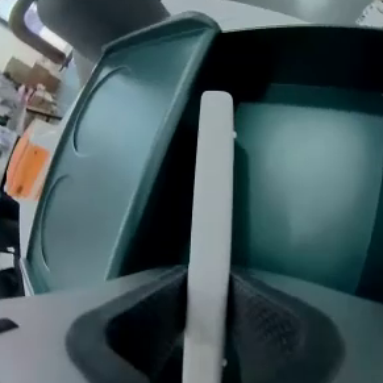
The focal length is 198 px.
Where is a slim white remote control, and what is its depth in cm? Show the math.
Location: (209, 216)
Endpoints: (190, 247), (231, 249)
Span in pixels = √((231 - 190)² + (249 - 247)²) = 41 px
Physical span ≈ 2.0 cm
Distance = focal length × physical span / span in pixels = 198 × 2.0 / 41 = 9.7 cm
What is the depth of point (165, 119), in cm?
10.5
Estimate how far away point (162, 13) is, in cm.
22.3
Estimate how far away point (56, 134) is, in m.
0.356
